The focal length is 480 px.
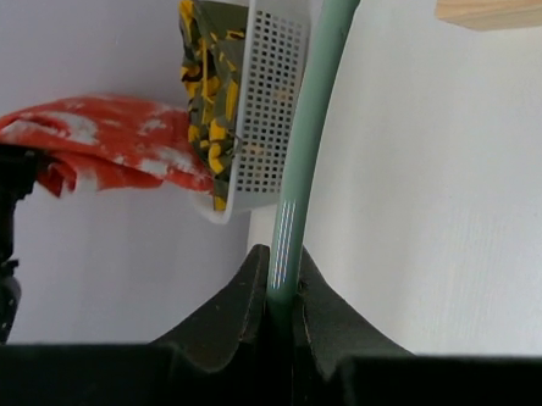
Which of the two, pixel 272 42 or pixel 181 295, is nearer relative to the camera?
pixel 272 42

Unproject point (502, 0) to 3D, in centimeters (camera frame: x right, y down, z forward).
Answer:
(15.9, -13.9, 31.6)

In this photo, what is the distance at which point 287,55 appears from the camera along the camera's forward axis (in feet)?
2.20

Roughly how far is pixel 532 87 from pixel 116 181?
0.56 m

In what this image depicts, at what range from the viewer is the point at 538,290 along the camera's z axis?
330 mm

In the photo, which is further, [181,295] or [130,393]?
[181,295]

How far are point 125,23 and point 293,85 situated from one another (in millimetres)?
341

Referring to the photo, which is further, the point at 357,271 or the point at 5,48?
the point at 5,48

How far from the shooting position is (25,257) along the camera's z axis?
81.2cm

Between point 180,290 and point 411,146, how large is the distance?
597 mm

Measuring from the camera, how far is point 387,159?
50.6 cm

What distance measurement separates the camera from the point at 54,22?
775 mm

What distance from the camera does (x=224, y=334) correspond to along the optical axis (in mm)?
81

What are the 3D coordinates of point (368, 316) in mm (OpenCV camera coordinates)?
(106, 123, 519)

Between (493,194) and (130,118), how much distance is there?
0.53 metres

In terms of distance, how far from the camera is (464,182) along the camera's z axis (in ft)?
1.32

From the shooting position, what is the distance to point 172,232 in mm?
903
